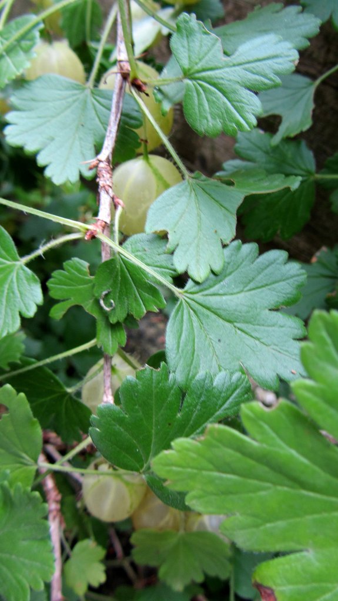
Operator: What is the real-world size of the young leaf near column 161, row 414 at its longest?
a: 1.0 inches b: 1.6 inches c: 0.7 inches d: 0.4 inches
Robot: b
Operator: How far back from the lens is the young leaf near column 161, row 414?
a: 11.4 inches b: 6.1 inches
Robot: b
